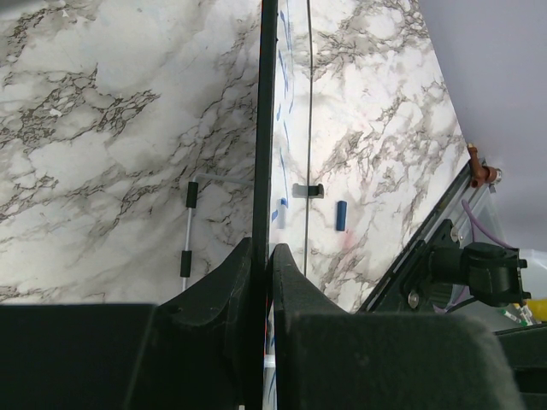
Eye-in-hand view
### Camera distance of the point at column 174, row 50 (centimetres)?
~33.8 cm

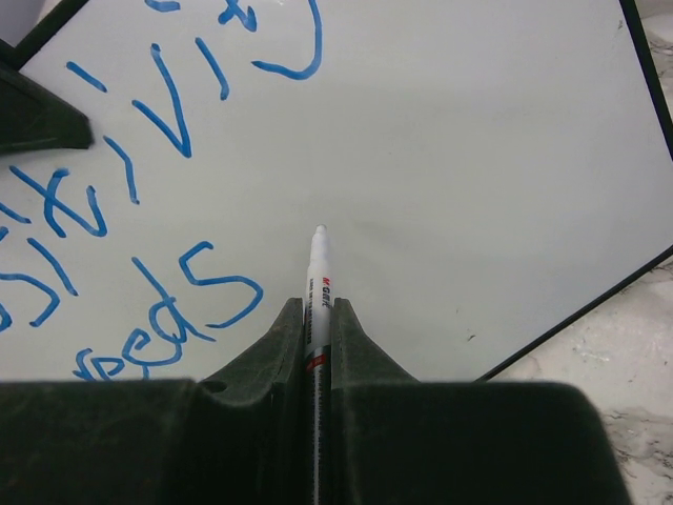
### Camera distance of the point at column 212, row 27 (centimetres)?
~17.2 cm

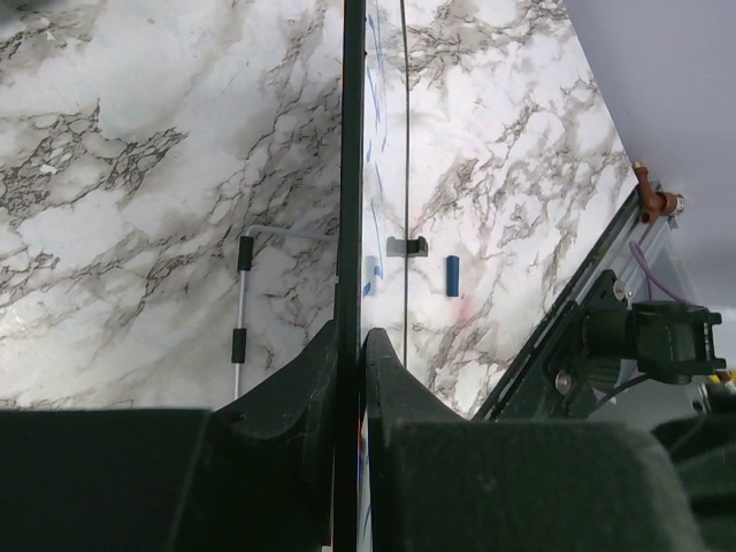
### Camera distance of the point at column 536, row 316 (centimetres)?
~54.4 cm

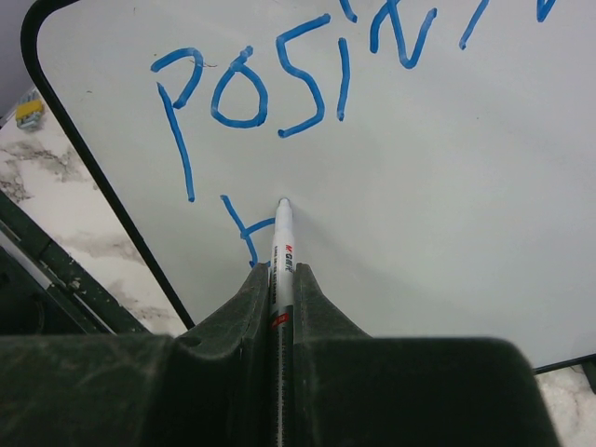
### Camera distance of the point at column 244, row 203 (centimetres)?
~19.5 cm

